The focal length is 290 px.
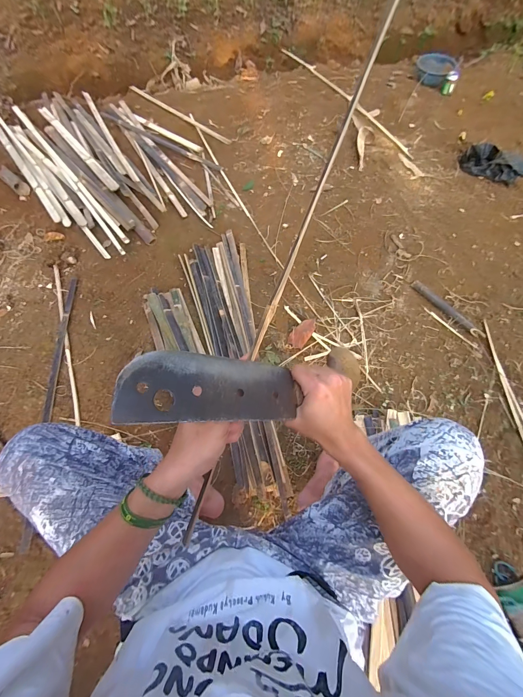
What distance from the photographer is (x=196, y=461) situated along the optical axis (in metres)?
0.31

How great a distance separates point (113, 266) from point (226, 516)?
1.00 metres

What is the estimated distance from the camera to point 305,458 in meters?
0.88

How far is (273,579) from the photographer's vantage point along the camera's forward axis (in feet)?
1.36

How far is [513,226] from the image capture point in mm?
1343

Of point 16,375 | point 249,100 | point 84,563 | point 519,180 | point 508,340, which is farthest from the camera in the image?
point 249,100

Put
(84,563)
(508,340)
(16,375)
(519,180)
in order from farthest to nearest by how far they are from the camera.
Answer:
(519,180)
(508,340)
(16,375)
(84,563)

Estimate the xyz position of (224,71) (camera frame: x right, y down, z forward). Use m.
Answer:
(-0.270, -2.027, 2.088)

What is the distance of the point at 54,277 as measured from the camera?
3.629 feet

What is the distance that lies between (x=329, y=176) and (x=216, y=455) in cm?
157.2

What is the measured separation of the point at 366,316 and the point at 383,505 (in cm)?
86.2

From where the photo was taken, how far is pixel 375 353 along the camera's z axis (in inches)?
41.22

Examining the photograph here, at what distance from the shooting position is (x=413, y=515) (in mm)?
342

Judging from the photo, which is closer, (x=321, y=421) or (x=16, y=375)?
(x=321, y=421)

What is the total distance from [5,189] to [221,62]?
1786 millimetres

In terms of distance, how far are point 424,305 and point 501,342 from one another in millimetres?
304

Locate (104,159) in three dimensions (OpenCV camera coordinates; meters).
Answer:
(-0.730, -0.883, 1.333)

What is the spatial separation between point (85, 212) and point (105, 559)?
1355mm

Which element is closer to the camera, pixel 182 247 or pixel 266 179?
pixel 182 247

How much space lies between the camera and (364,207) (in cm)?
134.5

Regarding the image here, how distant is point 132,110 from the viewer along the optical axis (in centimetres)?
152.9

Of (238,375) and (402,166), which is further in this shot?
(402,166)

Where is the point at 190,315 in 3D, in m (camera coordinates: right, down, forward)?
(-0.253, -0.120, 1.026)
